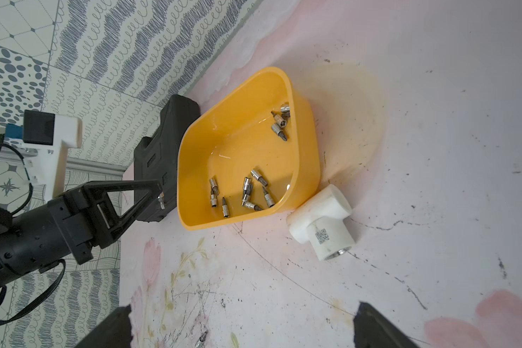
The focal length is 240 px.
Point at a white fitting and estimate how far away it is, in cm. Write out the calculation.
Position in the image: (317, 225)
Opposite edges: (304, 243), (351, 208)
Size in the image = sqrt((351 - 304)^2 + (243 - 208)^2) = 59 px
True size: about 5.8 cm
Distance = focal length * true size / size in the image = 240 * 5.8 / 59 = 23.6 cm
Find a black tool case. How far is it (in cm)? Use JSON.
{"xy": [157, 149], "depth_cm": 49.6}
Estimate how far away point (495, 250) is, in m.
0.168
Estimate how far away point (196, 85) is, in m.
0.546
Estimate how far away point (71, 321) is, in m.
0.687
